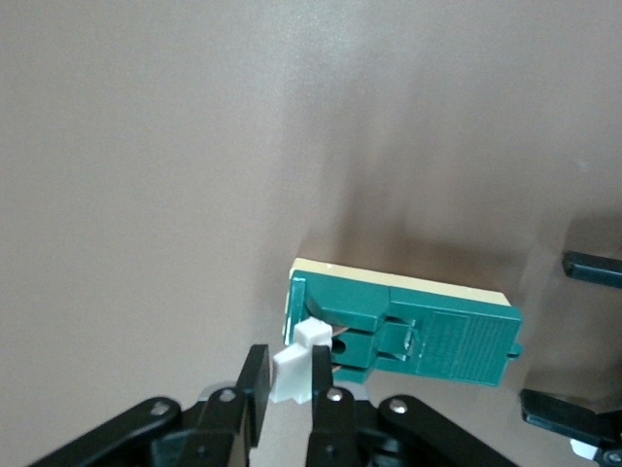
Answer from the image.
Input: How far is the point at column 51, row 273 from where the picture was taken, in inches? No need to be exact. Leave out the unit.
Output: 9
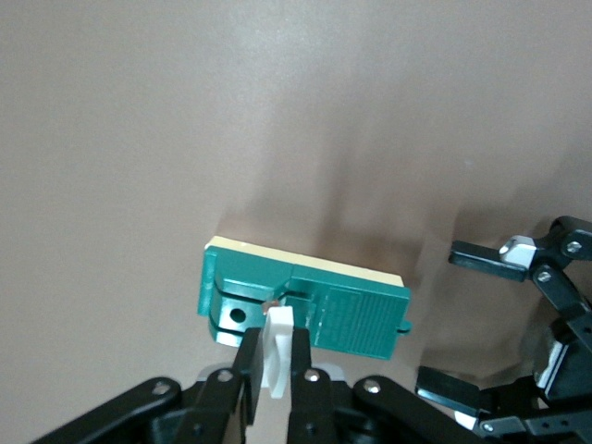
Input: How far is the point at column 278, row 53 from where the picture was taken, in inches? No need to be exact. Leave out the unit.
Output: 7
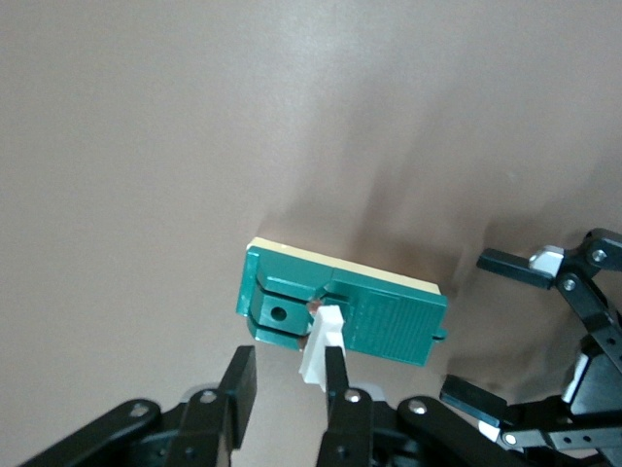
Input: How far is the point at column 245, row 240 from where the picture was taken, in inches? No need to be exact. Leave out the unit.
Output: 9
